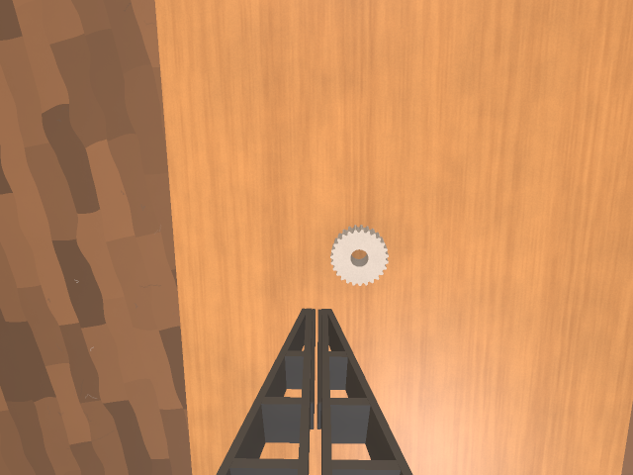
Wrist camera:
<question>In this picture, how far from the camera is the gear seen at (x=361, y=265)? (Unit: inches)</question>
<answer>8.5</answer>
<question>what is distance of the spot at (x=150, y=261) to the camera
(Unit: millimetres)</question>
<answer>243</answer>
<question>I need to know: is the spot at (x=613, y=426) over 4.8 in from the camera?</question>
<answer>yes</answer>
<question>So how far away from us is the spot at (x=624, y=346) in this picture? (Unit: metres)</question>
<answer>0.226</answer>
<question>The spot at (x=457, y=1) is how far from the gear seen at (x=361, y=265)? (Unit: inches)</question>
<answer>5.7</answer>
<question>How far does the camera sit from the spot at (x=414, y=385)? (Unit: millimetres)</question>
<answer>242</answer>
